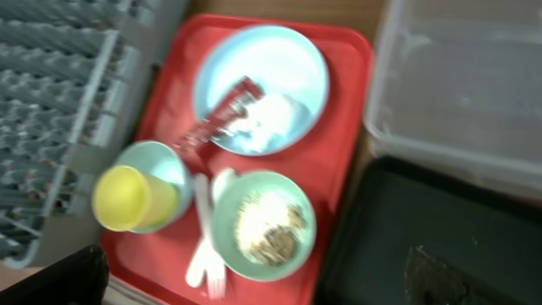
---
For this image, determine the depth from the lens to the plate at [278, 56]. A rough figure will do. 0.43 m
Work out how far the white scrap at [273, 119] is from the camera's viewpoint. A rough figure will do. 0.41 m
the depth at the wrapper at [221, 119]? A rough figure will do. 0.41 m
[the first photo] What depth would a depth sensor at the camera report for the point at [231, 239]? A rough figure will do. 0.38 m
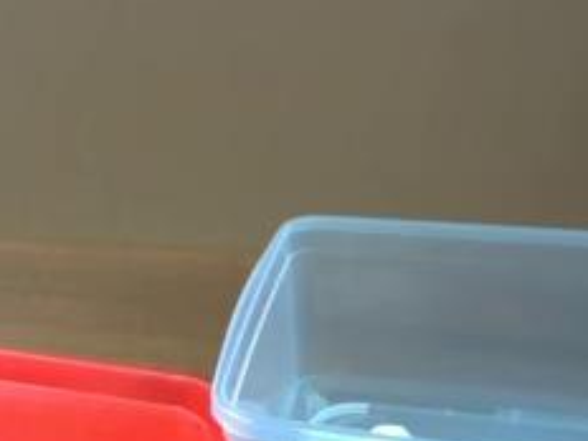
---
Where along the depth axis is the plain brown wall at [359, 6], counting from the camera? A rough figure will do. 0.57 m
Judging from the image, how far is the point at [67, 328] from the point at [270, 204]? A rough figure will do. 0.19 m
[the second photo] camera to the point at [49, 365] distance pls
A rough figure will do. 0.45 m
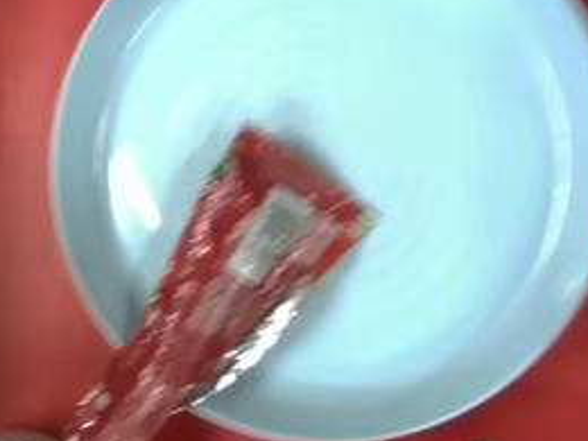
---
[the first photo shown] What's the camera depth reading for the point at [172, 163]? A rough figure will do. 0.42 m
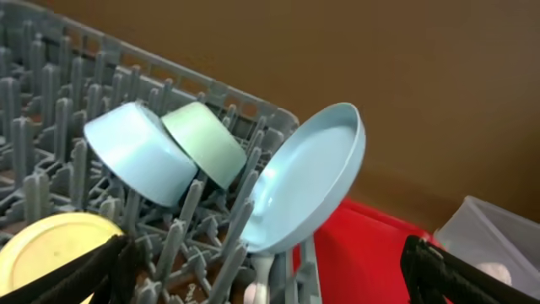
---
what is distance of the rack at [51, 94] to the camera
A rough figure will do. 0.32 m
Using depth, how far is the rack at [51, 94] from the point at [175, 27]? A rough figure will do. 0.29 m
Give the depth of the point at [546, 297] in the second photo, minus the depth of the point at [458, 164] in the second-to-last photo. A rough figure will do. 0.16 m
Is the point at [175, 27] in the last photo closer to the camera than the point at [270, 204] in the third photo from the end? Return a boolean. True
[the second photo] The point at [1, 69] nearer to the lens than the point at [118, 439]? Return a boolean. False
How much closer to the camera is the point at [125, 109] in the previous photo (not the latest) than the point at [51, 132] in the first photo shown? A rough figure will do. 0.23 m
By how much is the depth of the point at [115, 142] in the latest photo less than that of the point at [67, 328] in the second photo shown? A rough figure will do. 0.28 m
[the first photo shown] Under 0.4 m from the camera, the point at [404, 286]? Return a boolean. True
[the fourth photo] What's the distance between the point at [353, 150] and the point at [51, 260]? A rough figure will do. 0.20 m
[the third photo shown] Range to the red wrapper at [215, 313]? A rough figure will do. 0.25 m
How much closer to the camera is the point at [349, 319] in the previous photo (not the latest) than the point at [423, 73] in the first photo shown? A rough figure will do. 0.12 m
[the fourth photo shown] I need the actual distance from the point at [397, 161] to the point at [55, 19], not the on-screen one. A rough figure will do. 0.74 m
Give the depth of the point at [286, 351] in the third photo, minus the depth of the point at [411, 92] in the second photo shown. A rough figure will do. -0.32 m
